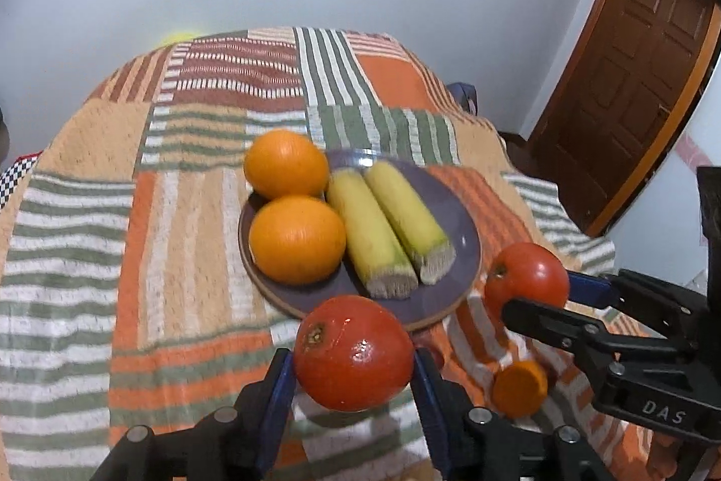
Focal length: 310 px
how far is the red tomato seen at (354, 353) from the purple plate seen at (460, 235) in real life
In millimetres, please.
The segment joining the purple plate seen at (460, 235) and the red tomato seen at (354, 353) has a length of 183 millimetres.

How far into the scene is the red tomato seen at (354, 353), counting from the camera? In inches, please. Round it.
Seen from the camera, the red tomato seen at (354, 353) lies at a depth of 4 inches.

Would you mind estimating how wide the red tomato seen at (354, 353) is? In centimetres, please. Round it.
In reality, the red tomato seen at (354, 353) is 4 centimetres wide.

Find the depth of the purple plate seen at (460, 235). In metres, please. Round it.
From the lens, the purple plate seen at (460, 235) is about 0.25 metres away.

